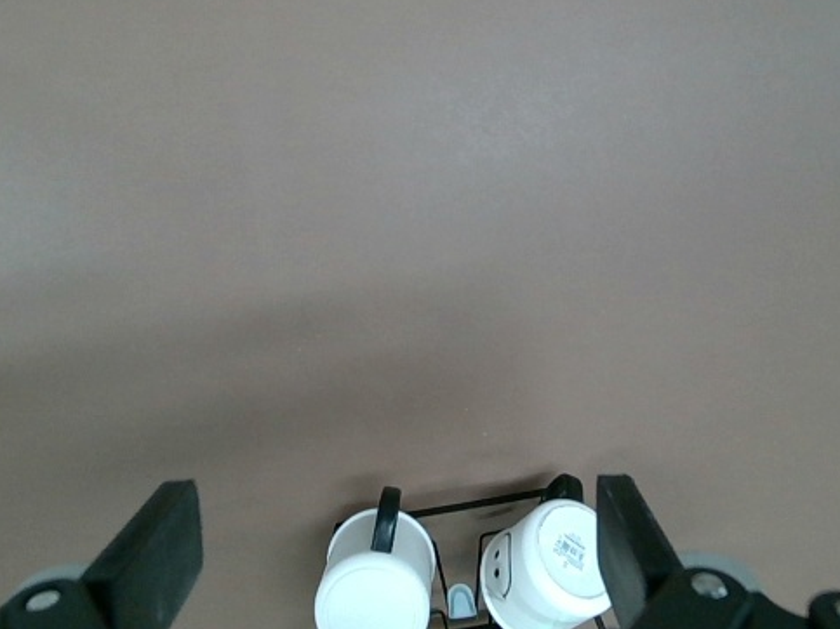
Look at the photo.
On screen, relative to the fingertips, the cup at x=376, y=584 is lower.
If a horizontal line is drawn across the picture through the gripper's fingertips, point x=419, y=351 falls above it.
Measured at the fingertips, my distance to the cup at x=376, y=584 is 40.1 cm.
